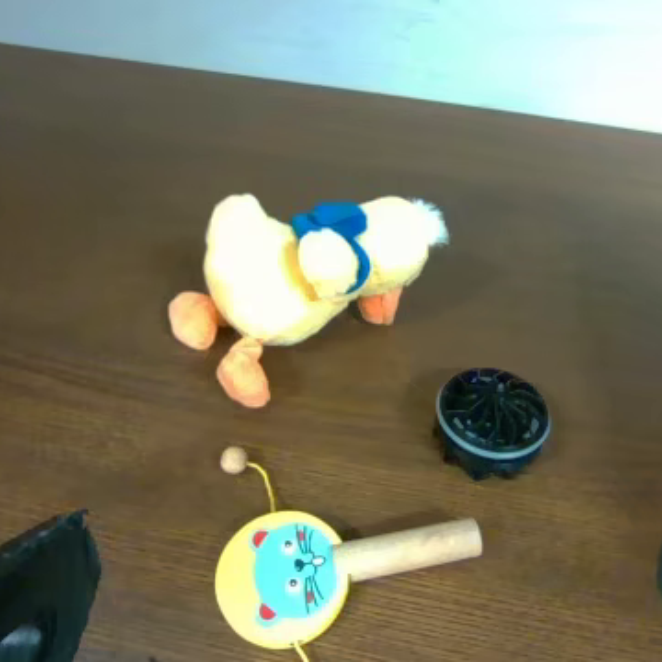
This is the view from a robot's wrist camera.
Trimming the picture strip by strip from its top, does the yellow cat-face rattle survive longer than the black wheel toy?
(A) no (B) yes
(B) yes
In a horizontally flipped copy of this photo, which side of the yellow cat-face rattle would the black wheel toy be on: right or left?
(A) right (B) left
(B) left
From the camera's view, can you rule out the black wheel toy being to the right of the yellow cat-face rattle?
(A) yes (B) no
(B) no
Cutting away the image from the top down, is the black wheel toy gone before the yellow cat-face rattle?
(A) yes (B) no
(A) yes
